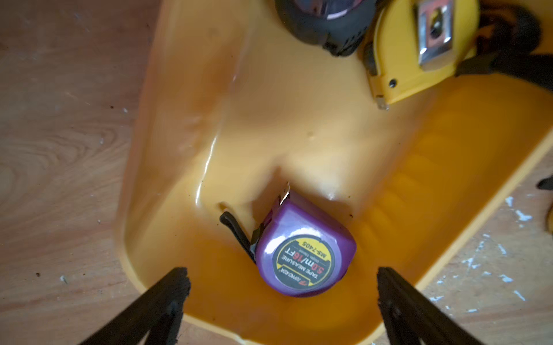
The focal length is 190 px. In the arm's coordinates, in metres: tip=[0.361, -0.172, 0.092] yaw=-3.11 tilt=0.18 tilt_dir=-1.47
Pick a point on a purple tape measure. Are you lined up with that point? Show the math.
Purple tape measure: pixel (301, 256)
Spot straight below the gripper: (278, 226)
Error right in the image ≈ 0.017 m
Error up in the image ≈ -0.024 m
Image right, in the arm's axes = (cos(yaw), sin(yaw)) = (cos(-3.11), sin(-3.11)) = (-1.000, -0.032)
Image up, in the arm's axes = (-sin(yaw), cos(yaw)) = (0.032, -1.000)
Move = error right * image right + error up * image up = 0.017 * (-1.000, -0.032) + (-0.024) * (0.032, -1.000) = (-0.018, 0.023) m
Goal = tip + move = (0.361, -0.172) + (-0.018, 0.023) = (0.343, -0.149) m
Length of the move = sqrt((-0.018)^2 + 0.023^2) = 0.029 m
Lined up (within 0.02 m)? 0.029 >= 0.02, so no
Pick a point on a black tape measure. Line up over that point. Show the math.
Black tape measure: pixel (326, 18)
Spot straight below the gripper: (278, 226)
Error right in the image ≈ 0.024 m
Error up in the image ≈ 0.115 m
Image right, in the arm's axes = (cos(yaw), sin(yaw)) = (cos(-3.11), sin(-3.11)) = (-1.000, -0.032)
Image up, in the arm's axes = (-sin(yaw), cos(yaw)) = (0.032, -1.000)
Move = error right * image right + error up * image up = 0.024 * (-1.000, -0.032) + 0.115 * (0.032, -1.000) = (-0.020, -0.116) m
Goal = tip + move = (0.361, -0.172) + (-0.020, -0.116) = (0.341, -0.288) m
Length of the move = sqrt((-0.020)^2 + (-0.116)^2) = 0.118 m
Lined up to begin with (within 0.02 m)? 0.118 >= 0.02, so no
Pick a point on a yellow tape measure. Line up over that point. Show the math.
Yellow tape measure: pixel (419, 50)
Spot straight below the gripper: (278, 226)
Error right in the image ≈ 0.081 m
Error up in the image ≈ 0.105 m
Image right, in the arm's axes = (cos(yaw), sin(yaw)) = (cos(-3.11), sin(-3.11)) = (-1.000, -0.032)
Image up, in the arm's axes = (-sin(yaw), cos(yaw)) = (0.032, -1.000)
Move = error right * image right + error up * image up = 0.081 * (-1.000, -0.032) + 0.105 * (0.032, -1.000) = (-0.078, -0.108) m
Goal = tip + move = (0.361, -0.172) + (-0.078, -0.108) = (0.283, -0.280) m
Length of the move = sqrt((-0.078)^2 + (-0.108)^2) = 0.133 m
Lined up to begin with (within 0.02 m)? 0.133 >= 0.02, so no
